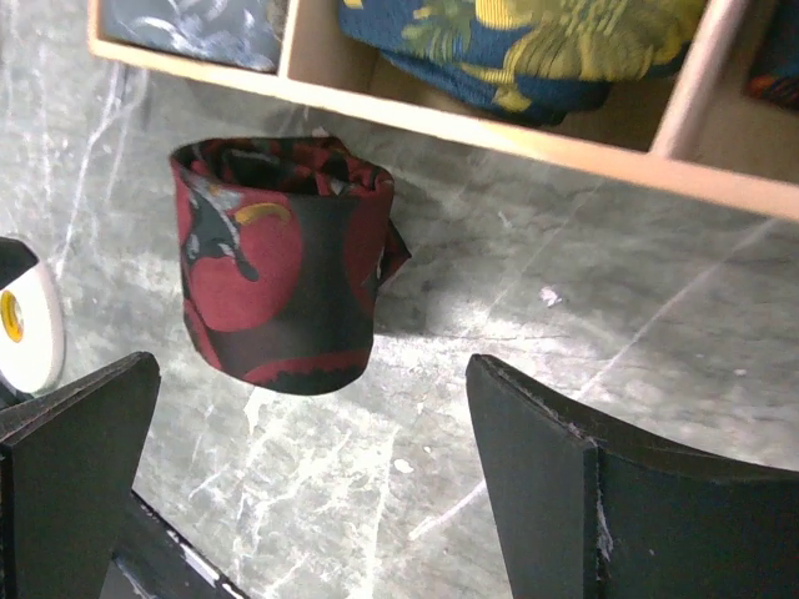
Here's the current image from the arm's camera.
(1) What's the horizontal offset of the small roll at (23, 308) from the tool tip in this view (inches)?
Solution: left 8.9
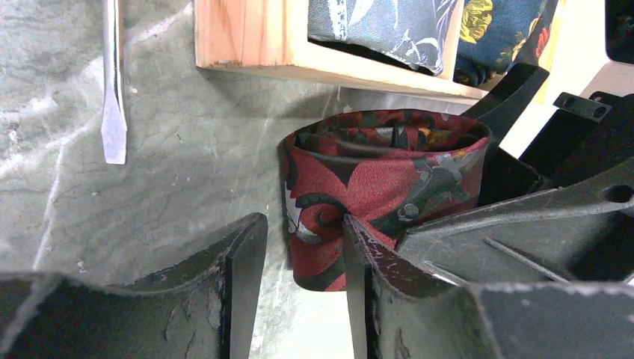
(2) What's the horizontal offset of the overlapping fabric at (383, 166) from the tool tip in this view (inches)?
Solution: right 1.3
